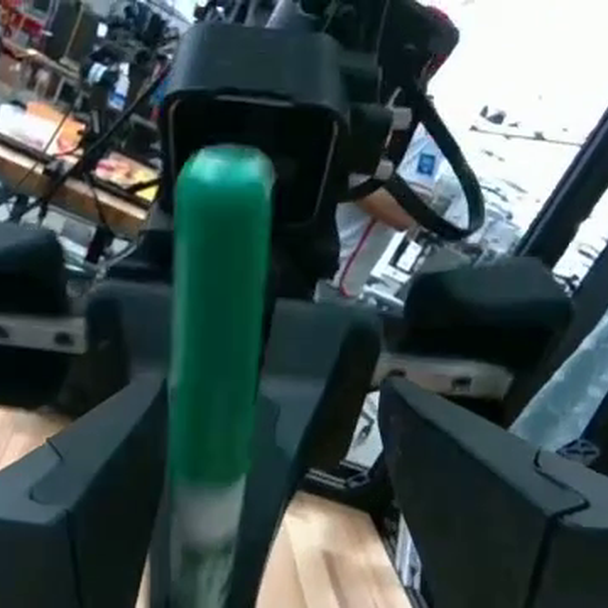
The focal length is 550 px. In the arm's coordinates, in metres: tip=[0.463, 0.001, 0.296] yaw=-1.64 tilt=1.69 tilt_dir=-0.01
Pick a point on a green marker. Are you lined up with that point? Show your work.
Green marker: pixel (225, 178)
Where the gripper would land if lowered straight down: (241, 490)
Offset right in the image ~ -0.028 m
Offset up in the image ~ -0.044 m, ignoring height (the point only appears above the landing spot because of the viewpoint)
Image right, in the arm's axes = (cos(yaw), sin(yaw)) = (cos(-1.64), sin(-1.64)) = (-0.069, -0.998)
Image up, in the arm's axes = (-sin(yaw), cos(yaw)) = (0.998, -0.069)
Move = offset right * image right + offset up * image up = -0.028 * (-0.069, -0.998) + (-0.044) * (0.998, -0.069) = (-0.042, 0.031) m
Target = tip + move = (0.463, 0.001) + (-0.042, 0.031) = (0.421, 0.032) m
Distance to move = sqrt((-0.042)**2 + 0.031**2) = 0.052 m
Lined up (within 0.02 m)? 0.052 >= 0.02, so no
